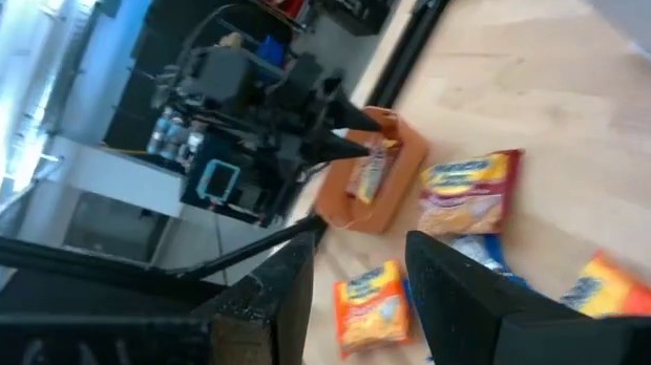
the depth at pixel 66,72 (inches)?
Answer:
152.1
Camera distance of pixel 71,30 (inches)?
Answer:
147.4
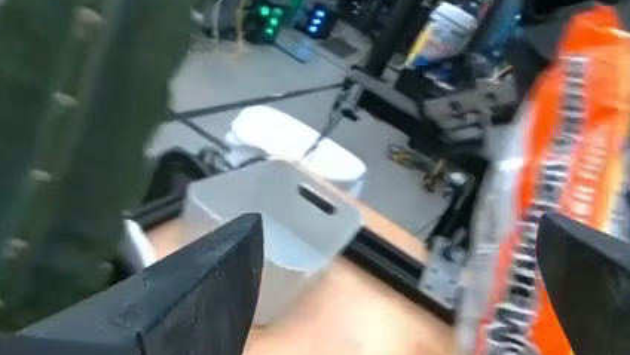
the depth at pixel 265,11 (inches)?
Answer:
179.6
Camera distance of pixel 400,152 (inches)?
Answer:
142.9
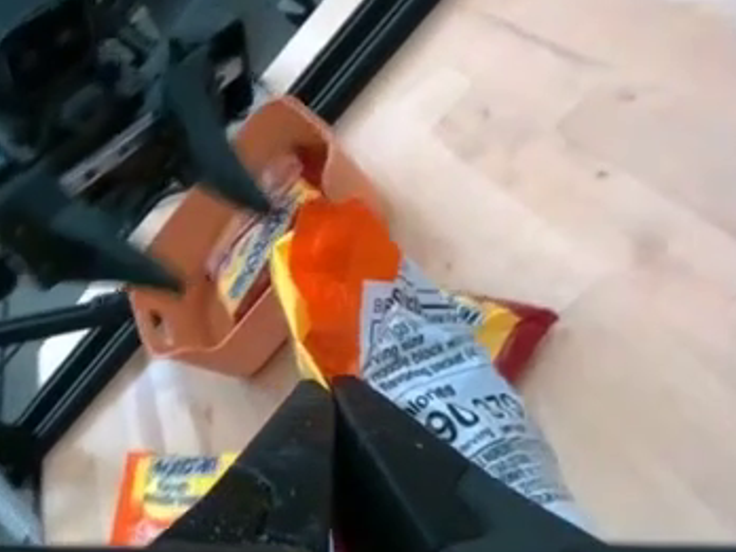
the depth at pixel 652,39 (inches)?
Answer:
16.8
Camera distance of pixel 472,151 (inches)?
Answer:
19.0
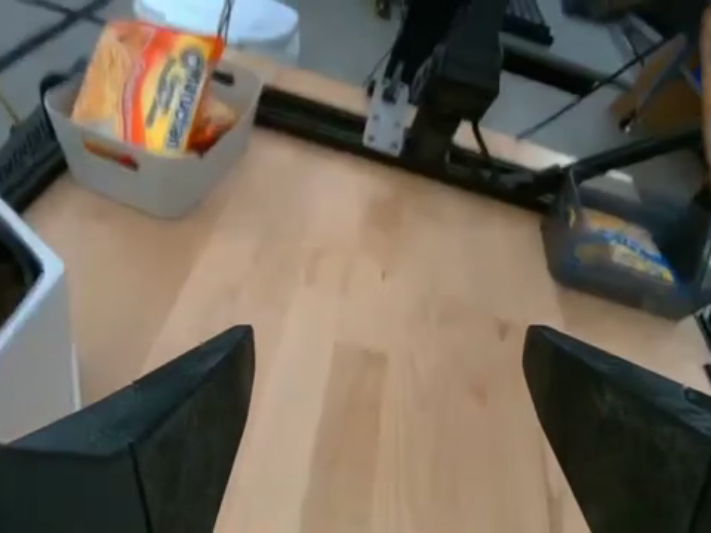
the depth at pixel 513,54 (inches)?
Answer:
33.7
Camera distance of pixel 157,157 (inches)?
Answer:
15.7
